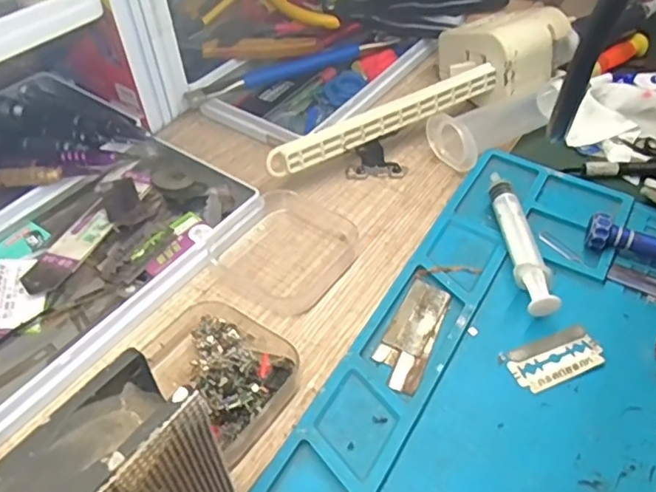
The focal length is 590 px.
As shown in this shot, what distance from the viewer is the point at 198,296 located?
29.5cm

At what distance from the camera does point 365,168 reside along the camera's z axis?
13.84 inches

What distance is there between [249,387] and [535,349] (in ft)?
0.41

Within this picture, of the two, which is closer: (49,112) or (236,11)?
(49,112)

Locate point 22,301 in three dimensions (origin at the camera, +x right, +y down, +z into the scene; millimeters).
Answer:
(-145, 26, 289)

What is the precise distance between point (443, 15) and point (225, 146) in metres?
0.20

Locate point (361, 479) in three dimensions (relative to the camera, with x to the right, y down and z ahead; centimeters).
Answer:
(1.3, 8.8, 22.1)

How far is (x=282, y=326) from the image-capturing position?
28.0 cm

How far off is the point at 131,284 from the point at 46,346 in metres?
0.05

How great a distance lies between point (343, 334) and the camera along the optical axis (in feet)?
0.90

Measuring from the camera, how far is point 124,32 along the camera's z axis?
32.9cm

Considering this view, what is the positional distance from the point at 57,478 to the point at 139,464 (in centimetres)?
4.4

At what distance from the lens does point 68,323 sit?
0.937 ft

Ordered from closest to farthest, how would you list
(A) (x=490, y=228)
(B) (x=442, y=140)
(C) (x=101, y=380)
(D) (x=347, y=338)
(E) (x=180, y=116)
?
(C) (x=101, y=380) → (D) (x=347, y=338) → (A) (x=490, y=228) → (B) (x=442, y=140) → (E) (x=180, y=116)

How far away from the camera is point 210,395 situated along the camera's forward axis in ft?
0.79

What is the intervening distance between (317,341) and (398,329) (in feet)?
0.13

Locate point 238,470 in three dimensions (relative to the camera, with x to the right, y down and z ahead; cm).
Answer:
(-3.5, 8.8, 23.4)

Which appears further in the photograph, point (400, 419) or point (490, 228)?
point (490, 228)

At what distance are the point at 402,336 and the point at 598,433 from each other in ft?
0.29

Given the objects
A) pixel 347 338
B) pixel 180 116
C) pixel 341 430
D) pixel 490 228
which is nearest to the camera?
pixel 341 430

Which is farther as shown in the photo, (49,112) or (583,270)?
(49,112)

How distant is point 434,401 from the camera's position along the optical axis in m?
0.24

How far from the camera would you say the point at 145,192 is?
34.2cm
